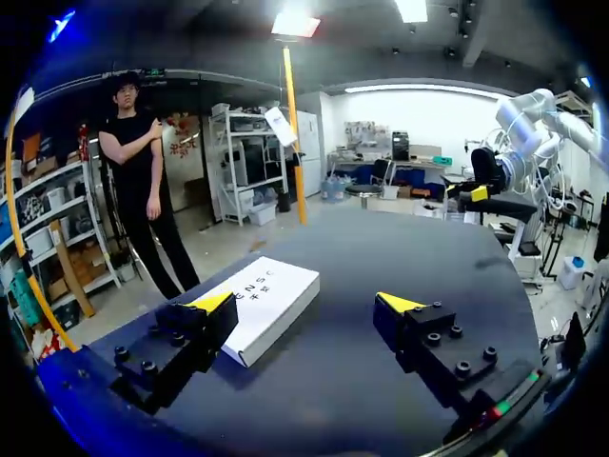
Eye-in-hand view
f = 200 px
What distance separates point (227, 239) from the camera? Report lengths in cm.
roughly 264.9 centimetres
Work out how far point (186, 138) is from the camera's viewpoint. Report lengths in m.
roughly 2.622 metres
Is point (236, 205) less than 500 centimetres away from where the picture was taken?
yes
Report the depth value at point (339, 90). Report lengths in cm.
roughly 433.8 centimetres
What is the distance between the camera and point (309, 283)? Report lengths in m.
roughly 0.315 metres
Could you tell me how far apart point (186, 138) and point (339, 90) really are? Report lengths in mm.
roughly 3854 millimetres
